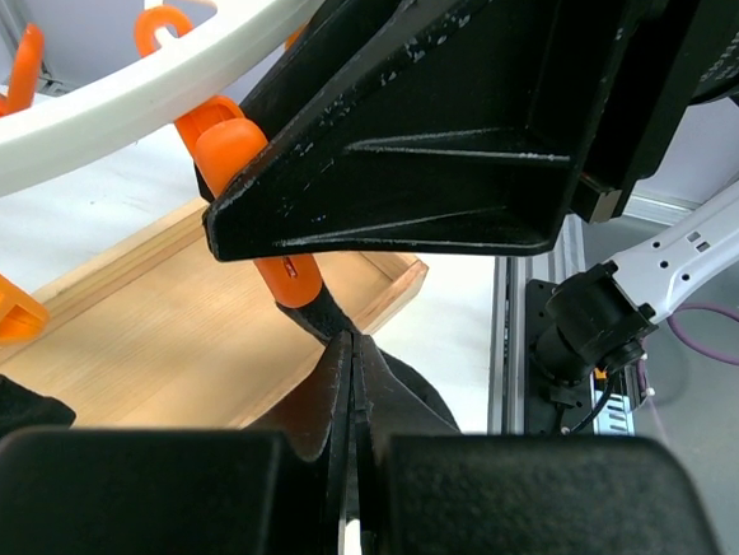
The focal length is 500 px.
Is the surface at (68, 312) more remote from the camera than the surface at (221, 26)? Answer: yes
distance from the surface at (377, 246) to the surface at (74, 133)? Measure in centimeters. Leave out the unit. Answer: 6.6
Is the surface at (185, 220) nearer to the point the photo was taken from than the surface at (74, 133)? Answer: no
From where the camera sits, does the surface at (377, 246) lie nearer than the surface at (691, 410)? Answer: yes
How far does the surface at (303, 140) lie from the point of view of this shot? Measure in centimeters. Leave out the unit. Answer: 9.9
